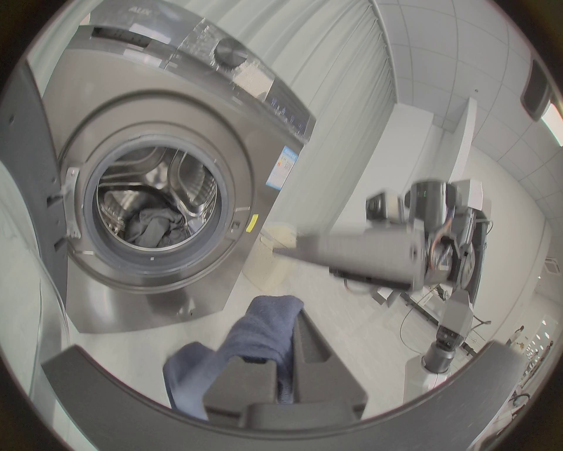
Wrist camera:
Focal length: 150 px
Say whether the surface at [356, 96] sits closer to the lens than the surface at [369, 113] does.
yes

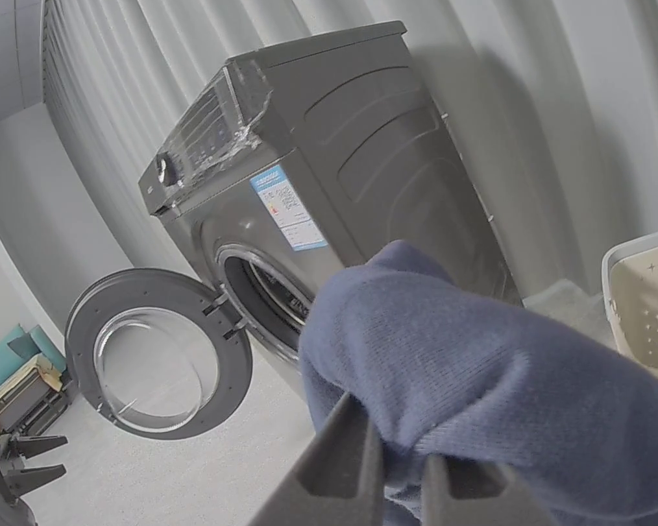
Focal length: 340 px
Say whether the surface at [217, 192] sits closer to the lens than the surface at [627, 193] does.
yes

